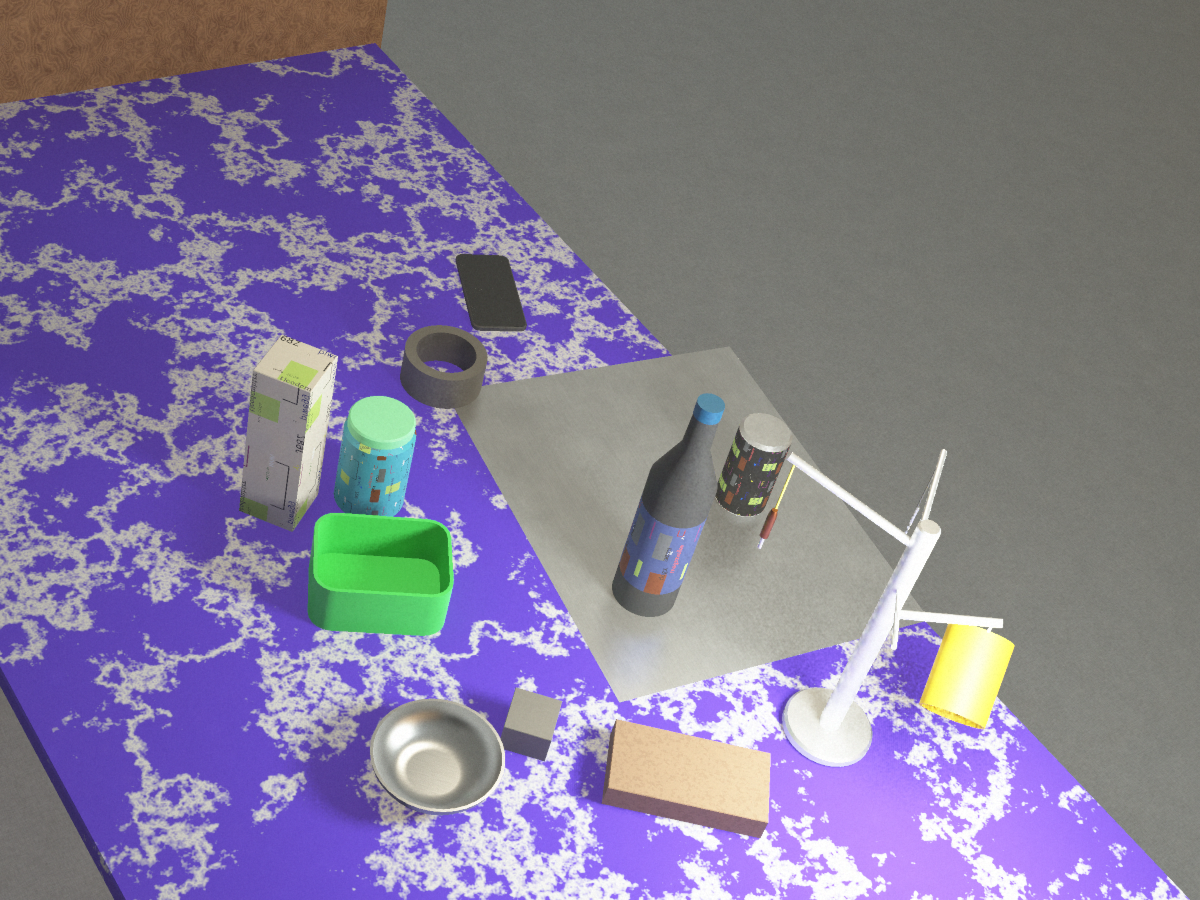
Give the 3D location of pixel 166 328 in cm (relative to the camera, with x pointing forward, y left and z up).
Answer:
(205.9, 54.1, 15.2)

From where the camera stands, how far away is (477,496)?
1967 mm

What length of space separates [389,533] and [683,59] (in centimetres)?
297.7

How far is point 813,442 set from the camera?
349.3cm

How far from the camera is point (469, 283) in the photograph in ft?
7.354

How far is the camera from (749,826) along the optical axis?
1.690 metres

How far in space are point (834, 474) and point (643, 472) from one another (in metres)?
1.442

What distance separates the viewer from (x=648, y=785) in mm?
1682

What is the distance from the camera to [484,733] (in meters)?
1.690

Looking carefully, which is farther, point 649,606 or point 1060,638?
point 1060,638

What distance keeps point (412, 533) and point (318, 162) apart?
0.765 m

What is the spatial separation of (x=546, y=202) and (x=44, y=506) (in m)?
2.248

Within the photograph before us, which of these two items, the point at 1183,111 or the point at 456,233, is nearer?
the point at 456,233

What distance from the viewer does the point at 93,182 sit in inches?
87.98

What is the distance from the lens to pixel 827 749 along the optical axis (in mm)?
1788

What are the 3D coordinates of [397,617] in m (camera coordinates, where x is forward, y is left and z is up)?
(1.771, 0.217, -0.180)

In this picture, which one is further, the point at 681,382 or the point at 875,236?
the point at 875,236
